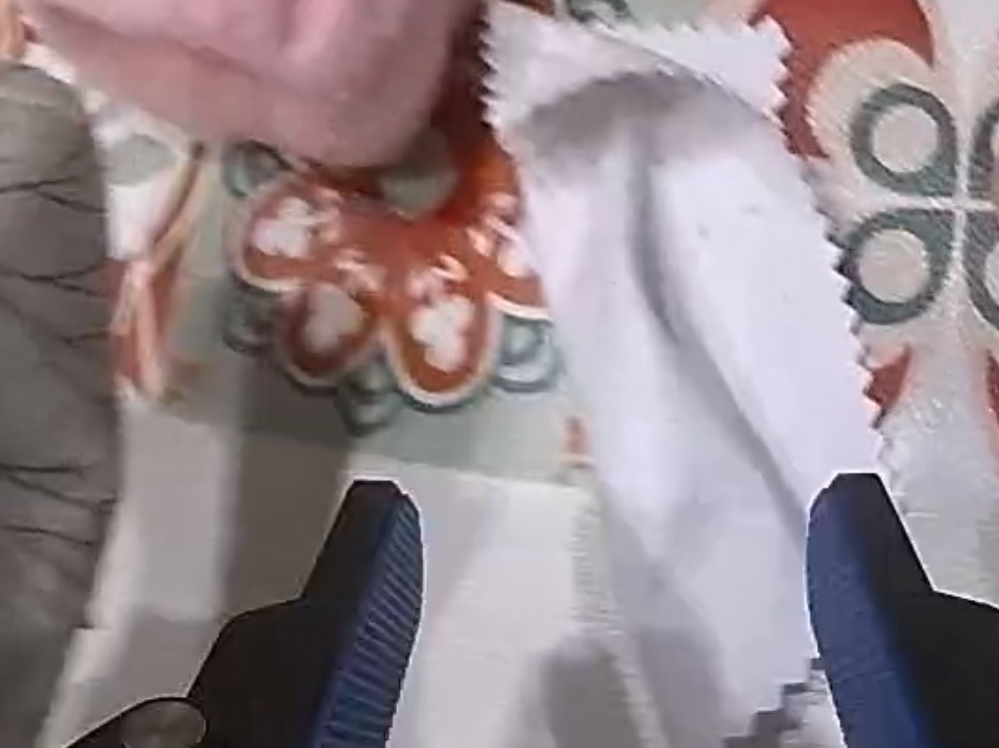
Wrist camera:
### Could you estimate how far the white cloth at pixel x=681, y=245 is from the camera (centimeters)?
About 17.3 centimeters.

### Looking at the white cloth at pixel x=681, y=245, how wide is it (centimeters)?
About 4.2 centimeters.

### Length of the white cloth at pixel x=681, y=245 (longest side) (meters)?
About 0.105 meters.

